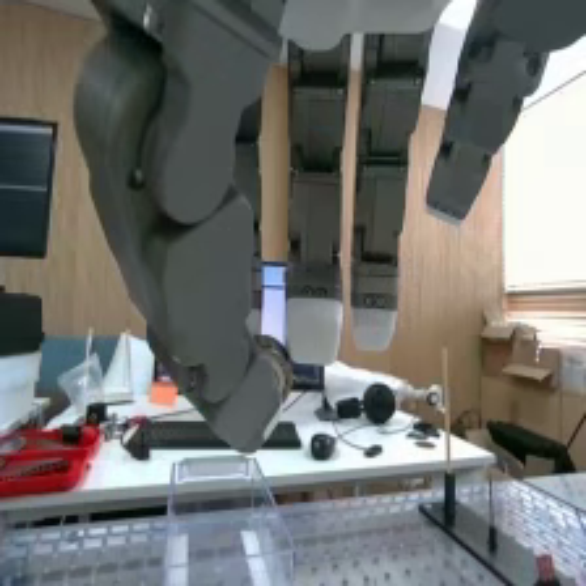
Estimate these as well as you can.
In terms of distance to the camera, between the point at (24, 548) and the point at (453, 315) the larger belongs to the point at (453, 315).
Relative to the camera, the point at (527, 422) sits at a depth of 284 cm.
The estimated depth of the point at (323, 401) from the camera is 126 cm.
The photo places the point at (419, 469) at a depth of 88 cm.
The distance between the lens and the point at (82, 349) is 225 cm.
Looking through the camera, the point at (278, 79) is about 289 cm away.
